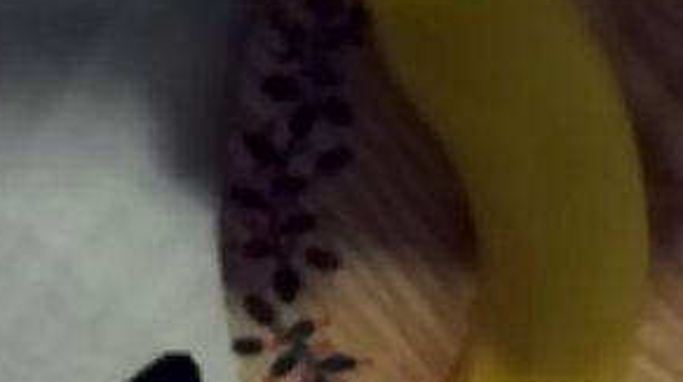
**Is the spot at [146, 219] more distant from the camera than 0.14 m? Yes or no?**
Yes

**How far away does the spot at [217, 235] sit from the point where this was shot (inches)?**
Somewhere near 7.9 in.

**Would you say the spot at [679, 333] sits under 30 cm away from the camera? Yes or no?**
Yes

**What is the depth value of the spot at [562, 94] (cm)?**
It's about 14.5 cm away.

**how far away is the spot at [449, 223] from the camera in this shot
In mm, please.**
About 186 mm from the camera.

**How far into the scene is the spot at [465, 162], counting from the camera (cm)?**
About 15.7 cm from the camera.

